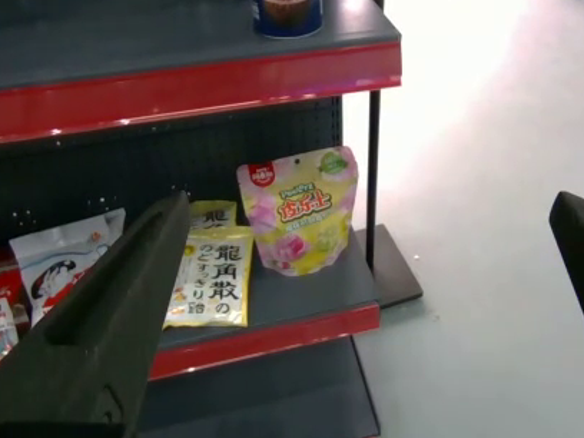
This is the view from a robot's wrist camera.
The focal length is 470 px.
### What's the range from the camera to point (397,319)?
That's 138.4 cm.

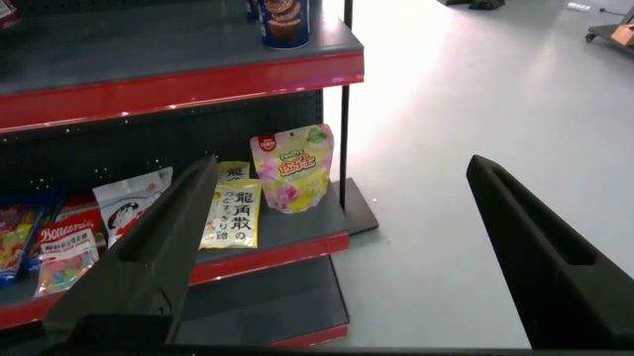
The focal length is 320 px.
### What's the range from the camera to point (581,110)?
That's 214.6 cm.

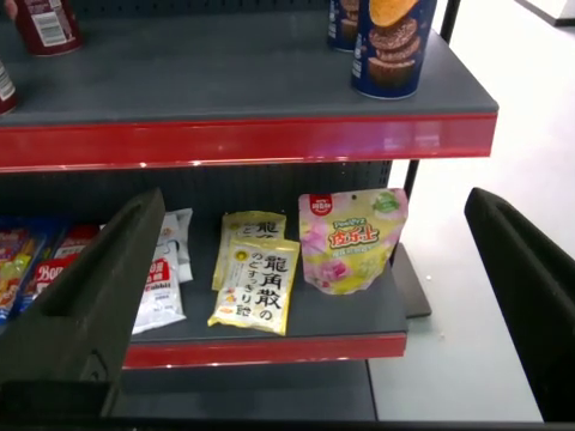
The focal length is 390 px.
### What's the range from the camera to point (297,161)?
That's 37.0 cm.

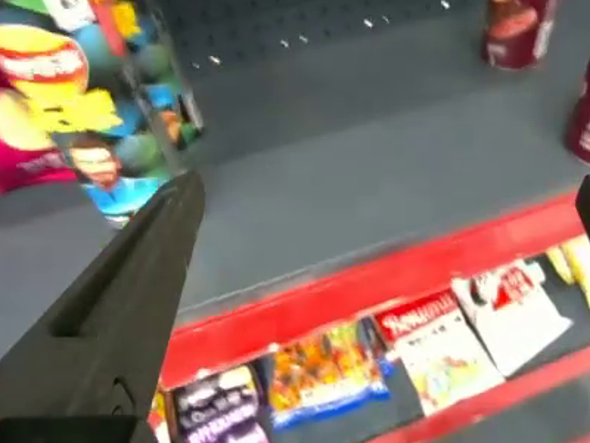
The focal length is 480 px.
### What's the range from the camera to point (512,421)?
That's 92.3 cm.

